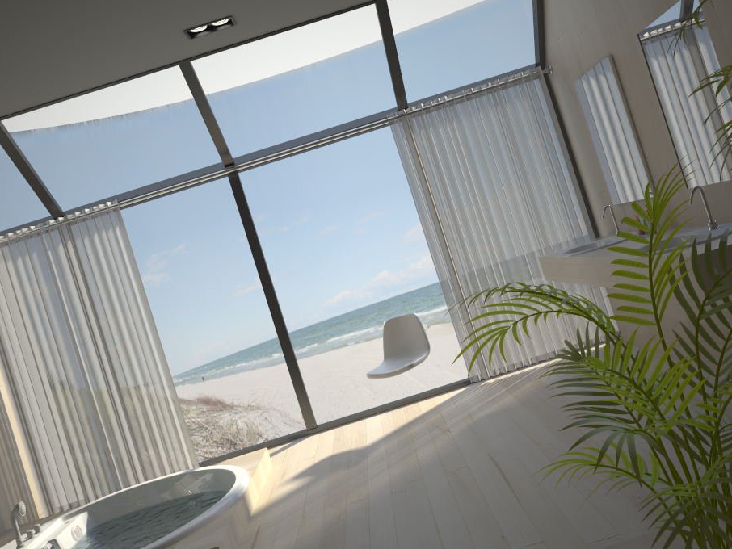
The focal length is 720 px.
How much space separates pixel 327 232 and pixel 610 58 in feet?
38.4

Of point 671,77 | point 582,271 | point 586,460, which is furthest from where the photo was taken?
point 582,271

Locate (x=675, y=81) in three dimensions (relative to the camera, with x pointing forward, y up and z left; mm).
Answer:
(3552, 962, -1543)

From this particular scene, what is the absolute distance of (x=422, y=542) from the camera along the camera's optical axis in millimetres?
2896

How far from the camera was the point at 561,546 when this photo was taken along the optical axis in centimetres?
251

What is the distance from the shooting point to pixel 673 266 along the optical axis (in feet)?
9.77

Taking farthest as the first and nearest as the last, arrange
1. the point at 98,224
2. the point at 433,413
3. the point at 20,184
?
the point at 20,184
the point at 98,224
the point at 433,413

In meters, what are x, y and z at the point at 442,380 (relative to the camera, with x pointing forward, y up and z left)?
(15.67, -2.30, -1.66)

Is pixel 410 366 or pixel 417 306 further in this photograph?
pixel 417 306

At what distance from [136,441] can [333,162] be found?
36.1 feet

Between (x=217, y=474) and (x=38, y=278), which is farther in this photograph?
(x=38, y=278)

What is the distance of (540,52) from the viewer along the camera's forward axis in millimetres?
5227

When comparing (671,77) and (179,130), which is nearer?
(671,77)

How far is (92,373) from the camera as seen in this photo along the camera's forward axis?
208 inches

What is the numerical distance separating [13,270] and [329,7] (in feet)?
9.84

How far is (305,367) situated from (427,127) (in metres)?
11.0

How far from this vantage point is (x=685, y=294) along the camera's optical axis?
2952mm

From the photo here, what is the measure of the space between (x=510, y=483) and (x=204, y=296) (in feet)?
41.5

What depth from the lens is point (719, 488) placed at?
8.44 ft

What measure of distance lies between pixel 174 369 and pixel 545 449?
12.4 m

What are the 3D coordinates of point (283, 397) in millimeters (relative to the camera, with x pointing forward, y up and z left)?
(15495, -2647, 1783)

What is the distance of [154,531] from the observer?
411 cm

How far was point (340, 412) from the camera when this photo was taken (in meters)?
15.7
